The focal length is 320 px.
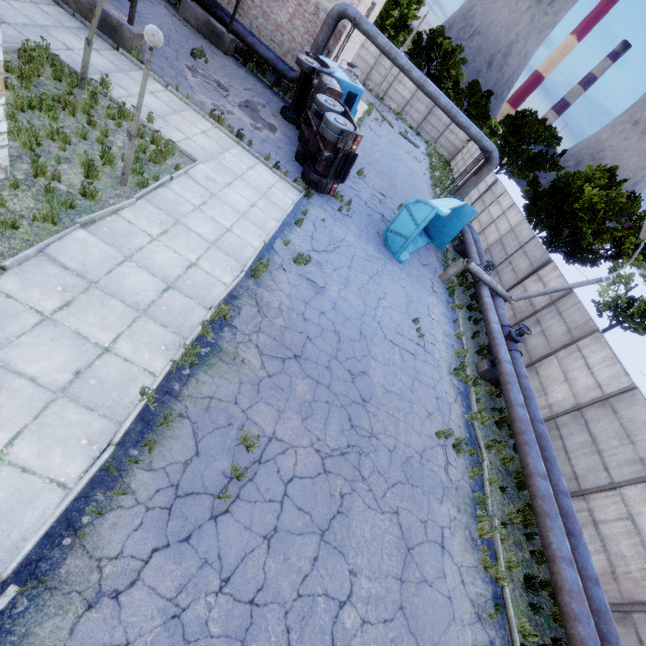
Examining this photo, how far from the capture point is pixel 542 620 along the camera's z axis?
7750 mm

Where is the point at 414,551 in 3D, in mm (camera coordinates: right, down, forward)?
(1930, 4830, 6824)

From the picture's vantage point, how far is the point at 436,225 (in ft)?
61.7

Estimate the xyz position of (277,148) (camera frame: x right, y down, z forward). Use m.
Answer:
(-2.06, -7.81, 14.48)

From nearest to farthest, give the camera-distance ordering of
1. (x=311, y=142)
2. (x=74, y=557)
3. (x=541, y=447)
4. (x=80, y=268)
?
(x=74, y=557) → (x=80, y=268) → (x=541, y=447) → (x=311, y=142)

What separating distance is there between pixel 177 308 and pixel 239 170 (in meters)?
7.00

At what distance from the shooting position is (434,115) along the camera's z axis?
4053 cm

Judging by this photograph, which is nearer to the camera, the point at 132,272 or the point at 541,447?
the point at 132,272

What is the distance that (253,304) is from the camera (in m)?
8.24

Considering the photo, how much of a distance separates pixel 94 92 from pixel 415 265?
13.4 m

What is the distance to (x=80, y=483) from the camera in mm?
4340

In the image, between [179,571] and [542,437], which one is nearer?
[179,571]

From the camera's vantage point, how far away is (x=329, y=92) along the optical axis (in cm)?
1404

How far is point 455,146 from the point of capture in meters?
42.2

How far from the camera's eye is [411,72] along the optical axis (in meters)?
17.3

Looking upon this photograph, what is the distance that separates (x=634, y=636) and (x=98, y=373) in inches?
535

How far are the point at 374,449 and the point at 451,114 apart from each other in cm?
1892

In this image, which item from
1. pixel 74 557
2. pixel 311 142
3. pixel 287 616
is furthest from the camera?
pixel 311 142

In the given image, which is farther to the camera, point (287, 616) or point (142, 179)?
point (142, 179)

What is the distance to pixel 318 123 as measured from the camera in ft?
46.0

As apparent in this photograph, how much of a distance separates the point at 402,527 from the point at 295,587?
281 centimetres

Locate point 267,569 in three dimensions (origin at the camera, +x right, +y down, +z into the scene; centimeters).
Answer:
(-87, 392, 513)

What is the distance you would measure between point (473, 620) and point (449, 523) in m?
1.73
